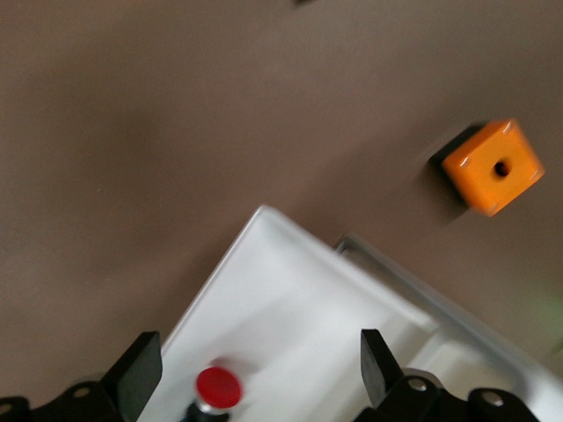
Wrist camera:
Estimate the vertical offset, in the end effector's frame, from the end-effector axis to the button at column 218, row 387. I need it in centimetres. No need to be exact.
9 down
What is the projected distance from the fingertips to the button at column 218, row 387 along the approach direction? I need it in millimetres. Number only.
94
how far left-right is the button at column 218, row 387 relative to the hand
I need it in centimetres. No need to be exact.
4 to the left
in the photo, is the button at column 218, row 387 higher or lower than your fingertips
lower
